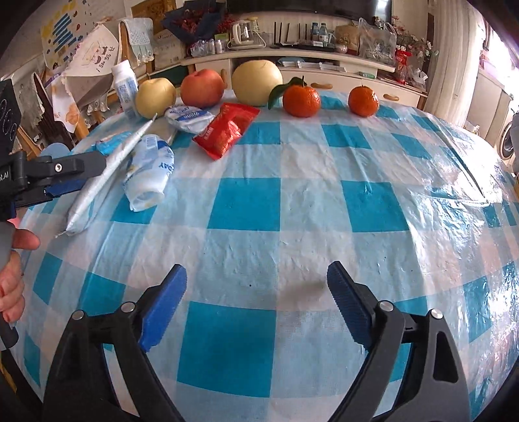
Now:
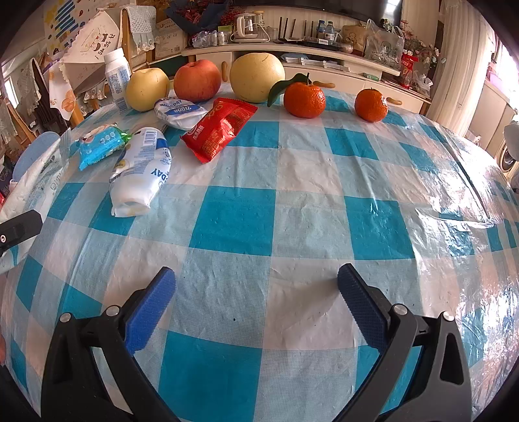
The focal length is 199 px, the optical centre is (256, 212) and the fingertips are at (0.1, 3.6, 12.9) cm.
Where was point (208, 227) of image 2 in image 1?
[223, 210]
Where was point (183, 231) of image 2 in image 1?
[201, 215]
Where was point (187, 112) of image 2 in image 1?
[196, 117]
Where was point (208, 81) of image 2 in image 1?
[213, 89]
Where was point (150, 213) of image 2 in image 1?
[170, 203]
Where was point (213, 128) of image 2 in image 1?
[222, 129]
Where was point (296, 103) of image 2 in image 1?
[294, 104]
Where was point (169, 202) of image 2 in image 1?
[187, 192]
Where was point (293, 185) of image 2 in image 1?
[295, 173]
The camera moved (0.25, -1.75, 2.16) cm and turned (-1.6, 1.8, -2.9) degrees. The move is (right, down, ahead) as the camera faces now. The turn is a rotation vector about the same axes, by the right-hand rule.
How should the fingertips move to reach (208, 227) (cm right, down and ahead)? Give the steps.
In image 1: (223, 210)
Lens distortion: small
Corrected for the turn = (223, 210) rotated by (1.6, -1.8, 2.9) degrees = (217, 203)
Disparity in y = 203 - 227 = -24 px
Pixels from centre = 203 - 212 = -9 px
Depth = (focal length * move down - pixels from centre * move ahead) / disparity = (199 * (-1.75) - (-9) * 2.16) / (-24) = (-348.25 - (-19.44)) / (-24) = -328.81 / (-24) = 13.7 cm
Right of the camera = (x - centre x) * depth / focal length = (208 - 256) * 13.7 / 199 = -3.3 cm
Down from the camera = (y - centre y) * depth / focal length = (227 - 212) * 13.7 / 199 = 1.0 cm
From the fingertips = (right, down, depth) - fingertips = (-3.3, 1.0, 13.7) - (0.1, 3.6, 12.9) = (-3.4, -2.6, 0.8) cm
Would closing now pinch that exact spot? no
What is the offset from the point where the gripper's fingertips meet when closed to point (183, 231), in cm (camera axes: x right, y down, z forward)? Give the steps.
In image 1: (201, 215)
Lens distortion: small
Corrected for the turn = (201, 215) rotated by (1.6, -1.8, 2.9) degrees = (194, 206)
Disparity in y = 206 - 231 = -25 px
Pixels from centre = 206 - 212 = -6 px
Depth = (focal length * move down - pixels from centre * move ahead) / disparity = (199 * (-1.75) - (-6) * 2.16) / (-25) = (-348.25 - (-12.96)) / (-25) = -335.29 / (-25) = 13.4 cm
Right of the camera: about -5.2 cm
Down from the camera: about 1.4 cm
From the fingertips = (right, down, depth) - fingertips = (-5.2, 1.4, 13.4) - (0.1, 3.6, 12.9) = (-5.3, -2.2, 0.5) cm
Would closing now pinch that exact spot? no
